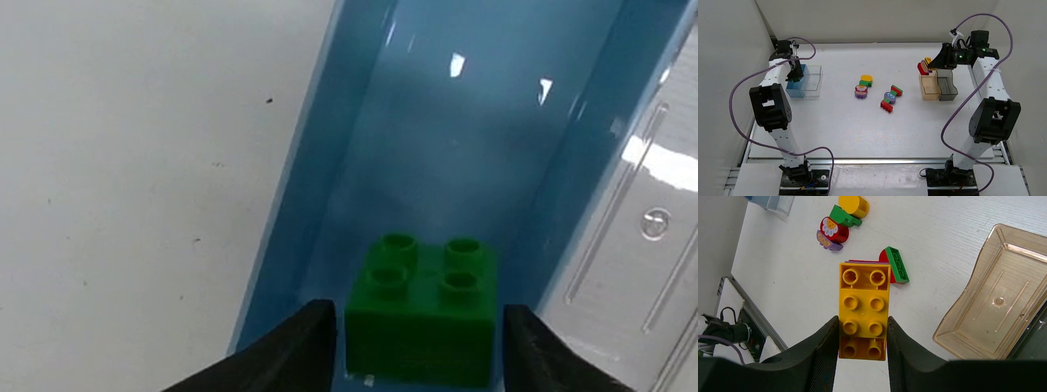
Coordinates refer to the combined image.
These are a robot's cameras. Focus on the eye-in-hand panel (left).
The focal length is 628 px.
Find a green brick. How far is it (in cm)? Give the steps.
Pixel: (423, 312)
Opposite edges: (349, 303), (495, 315)
Apparent span = √((495 - 349)² + (315 - 303)²) = 146 px
Physical span ≈ 3.0 cm
Distance from the camera = focal length × physical span / apparent span = 628 × 3.0 / 146 = 12.9 cm
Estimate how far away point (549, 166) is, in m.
0.216
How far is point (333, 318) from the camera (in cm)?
15.5
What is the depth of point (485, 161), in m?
0.217
